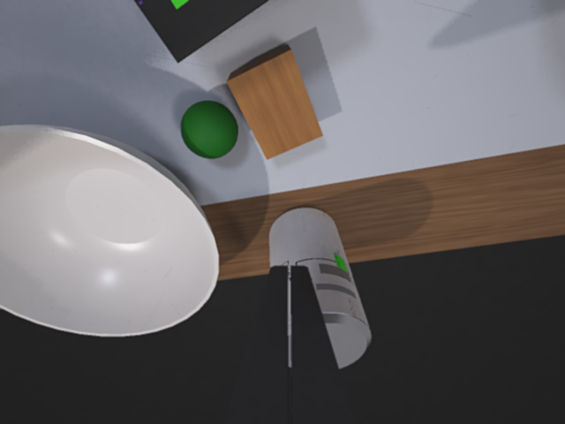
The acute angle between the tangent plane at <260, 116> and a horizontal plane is 0 deg.
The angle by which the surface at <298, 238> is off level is 90 deg.
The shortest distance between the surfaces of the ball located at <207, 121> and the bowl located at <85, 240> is 2.0 cm.
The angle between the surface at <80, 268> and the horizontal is 46 deg.
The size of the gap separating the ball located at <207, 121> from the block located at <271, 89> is 0.8 cm.
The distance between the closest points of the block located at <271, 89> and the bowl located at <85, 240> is 5.8 cm.
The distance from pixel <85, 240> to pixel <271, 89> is 22.4 cm.
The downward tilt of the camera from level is 55 deg.
